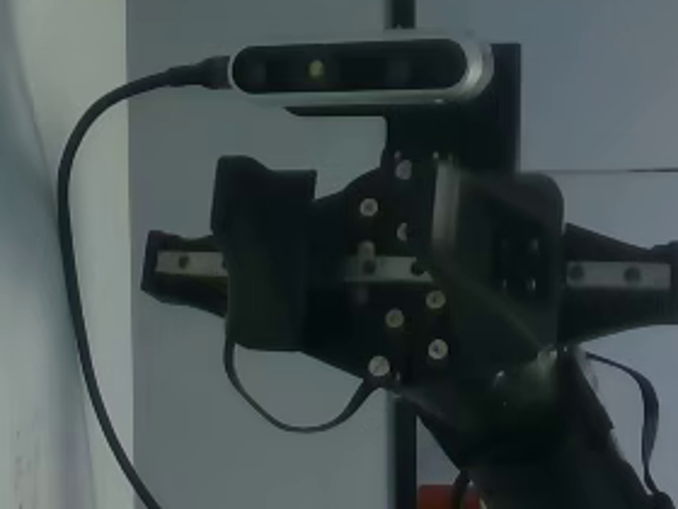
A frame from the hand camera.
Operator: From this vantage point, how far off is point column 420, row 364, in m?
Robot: 0.47 m.
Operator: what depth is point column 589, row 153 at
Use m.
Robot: 1.59 m.
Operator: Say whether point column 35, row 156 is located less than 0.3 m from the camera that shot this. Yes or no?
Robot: No.
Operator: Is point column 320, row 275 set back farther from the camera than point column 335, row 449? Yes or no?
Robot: No.
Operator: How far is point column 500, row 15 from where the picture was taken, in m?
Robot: 1.58 m.
